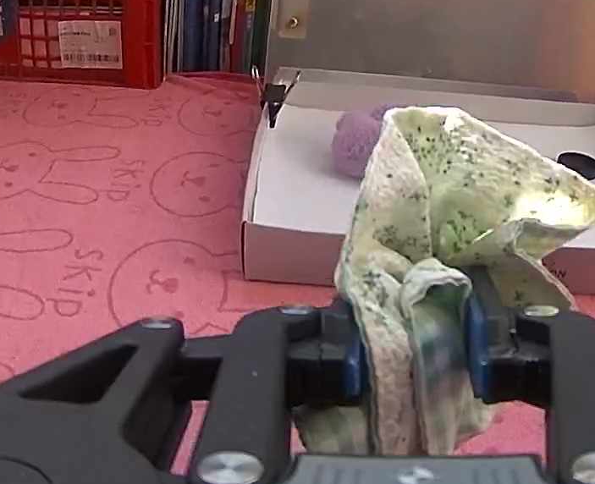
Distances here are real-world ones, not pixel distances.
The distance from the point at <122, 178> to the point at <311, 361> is thirty-three centimetres.
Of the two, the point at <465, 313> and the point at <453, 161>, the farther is the point at <453, 161>.
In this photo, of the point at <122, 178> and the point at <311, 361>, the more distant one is the point at <122, 178>.
